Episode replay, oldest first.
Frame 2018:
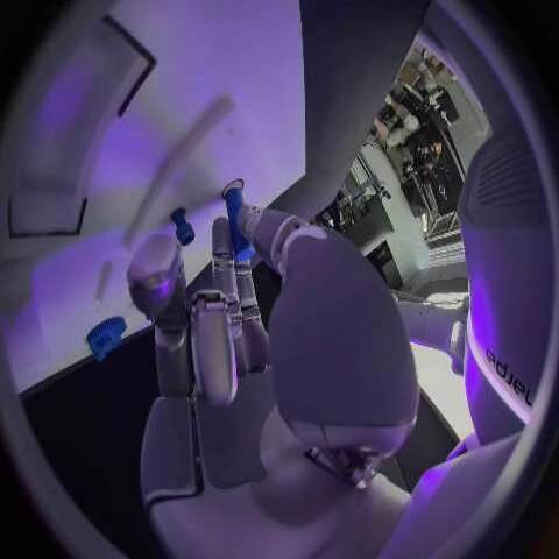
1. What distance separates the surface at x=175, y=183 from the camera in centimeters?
7.7
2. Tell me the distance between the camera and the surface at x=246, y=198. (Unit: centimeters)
15.7
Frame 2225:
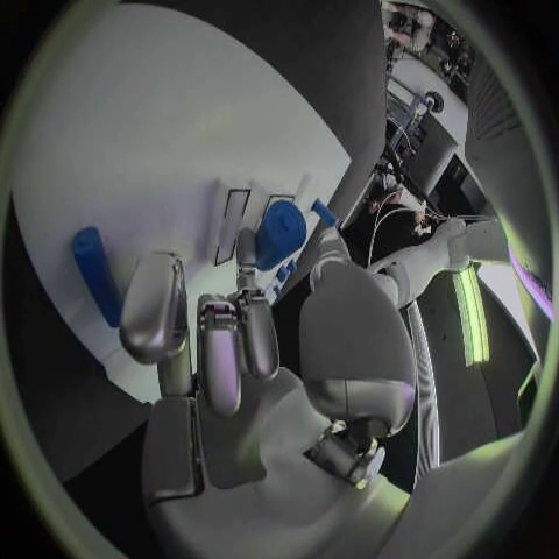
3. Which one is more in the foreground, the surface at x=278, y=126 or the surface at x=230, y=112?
surface at x=230, y=112
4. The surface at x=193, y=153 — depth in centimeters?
6.5
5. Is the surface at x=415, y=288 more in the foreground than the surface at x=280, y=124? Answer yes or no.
No
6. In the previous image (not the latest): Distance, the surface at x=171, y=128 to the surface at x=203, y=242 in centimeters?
12.7
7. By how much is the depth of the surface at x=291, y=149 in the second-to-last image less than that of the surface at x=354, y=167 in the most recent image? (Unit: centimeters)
16.1
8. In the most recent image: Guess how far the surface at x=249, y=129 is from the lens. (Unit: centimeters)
8.0
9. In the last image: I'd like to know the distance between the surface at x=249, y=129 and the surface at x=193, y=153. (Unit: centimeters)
3.8
